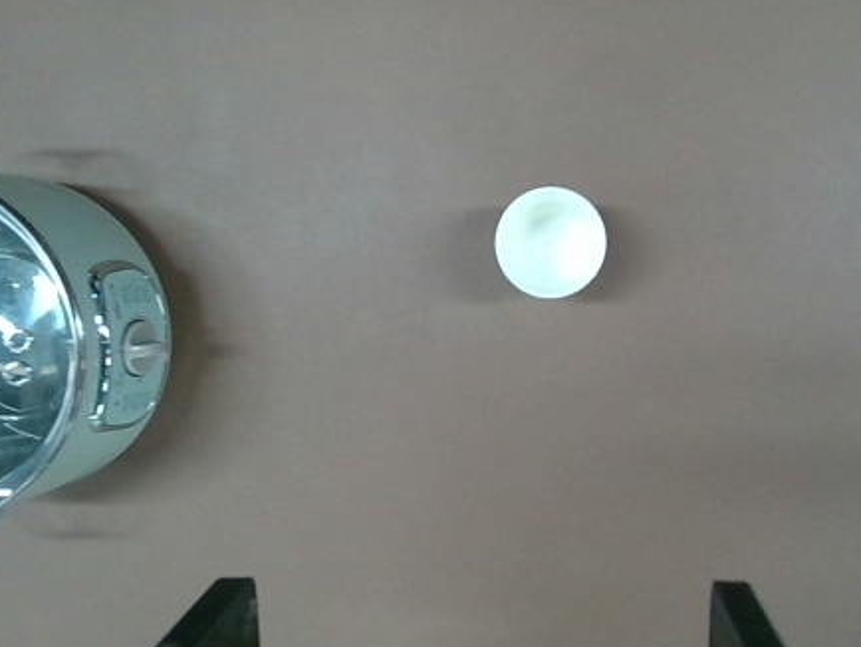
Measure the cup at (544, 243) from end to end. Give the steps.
Actual size ≈ 7.9 cm
Edges: (494, 243), (606, 243)
Size in the image = 606 - 494 = 112 px
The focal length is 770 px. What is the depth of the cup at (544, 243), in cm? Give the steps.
Distance from the camera = focal length * actual size / size in the image = 770 * 7.9 / 112 = 54.3 cm
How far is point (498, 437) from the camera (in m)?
0.64
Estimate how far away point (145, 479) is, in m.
0.65
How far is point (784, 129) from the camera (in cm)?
60.8
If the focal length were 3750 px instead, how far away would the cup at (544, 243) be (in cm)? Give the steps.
Distance from the camera = focal length * actual size / size in the image = 3750 * 7.9 / 112 = 264.5 cm
